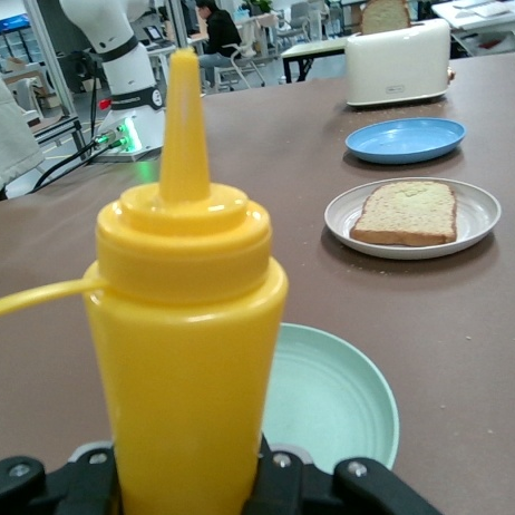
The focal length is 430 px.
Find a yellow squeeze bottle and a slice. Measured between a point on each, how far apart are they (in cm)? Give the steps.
Yellow squeeze bottle: pixel (185, 312), depth: about 7.8 cm
Slice: pixel (406, 212), depth: about 52.7 cm
Difference in the image plane: about 24.0 cm
Depth difference = 52.7 - 7.8 = 44.9 cm
Straight-line distance = sqrt(difference in the image plane^2 + depth difference^2) = sqrt(24.0^2 + 44.9^2) = 50.9 cm
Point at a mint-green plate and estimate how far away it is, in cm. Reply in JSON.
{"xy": [331, 407], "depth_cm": 32.4}
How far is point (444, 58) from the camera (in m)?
0.964
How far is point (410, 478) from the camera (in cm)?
27.3
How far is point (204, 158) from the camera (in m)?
0.082
